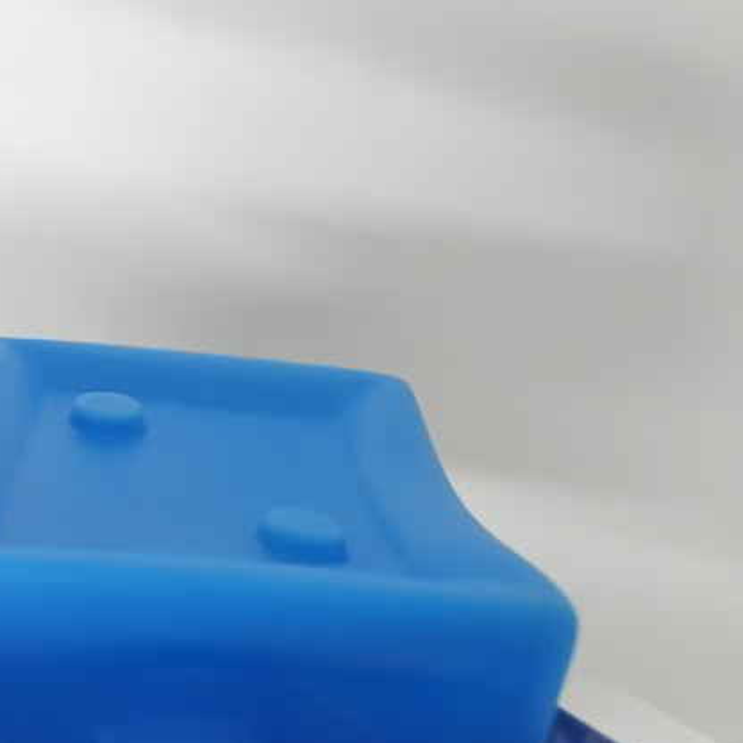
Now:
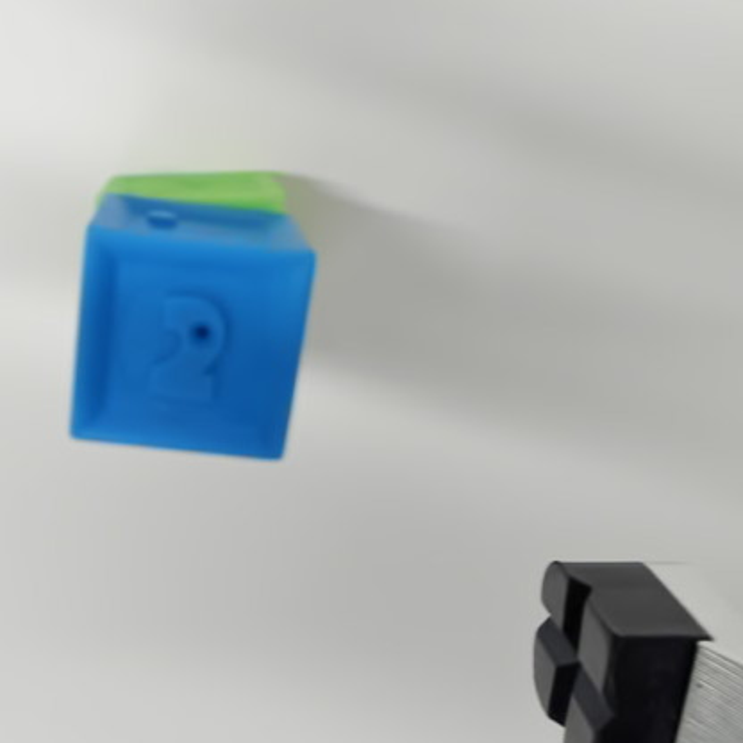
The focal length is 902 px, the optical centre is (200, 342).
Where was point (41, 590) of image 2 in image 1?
out of view
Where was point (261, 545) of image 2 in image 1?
out of view
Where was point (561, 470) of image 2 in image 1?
out of view
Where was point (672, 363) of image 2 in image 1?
out of view
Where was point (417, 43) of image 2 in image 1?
[436, 370]
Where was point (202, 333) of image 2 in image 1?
out of view
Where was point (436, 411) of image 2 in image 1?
out of view
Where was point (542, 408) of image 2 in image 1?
out of view
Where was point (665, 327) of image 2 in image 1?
out of view
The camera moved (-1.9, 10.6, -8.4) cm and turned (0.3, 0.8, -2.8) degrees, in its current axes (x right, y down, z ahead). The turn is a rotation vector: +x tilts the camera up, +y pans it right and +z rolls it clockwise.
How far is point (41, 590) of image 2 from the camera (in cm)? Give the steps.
In image 1: out of view, so can't triangulate
Depth by eye ≈ 35.2 cm
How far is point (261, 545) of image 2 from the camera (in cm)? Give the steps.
In image 1: out of view, so can't triangulate
Depth by eye ≈ 34.6 cm
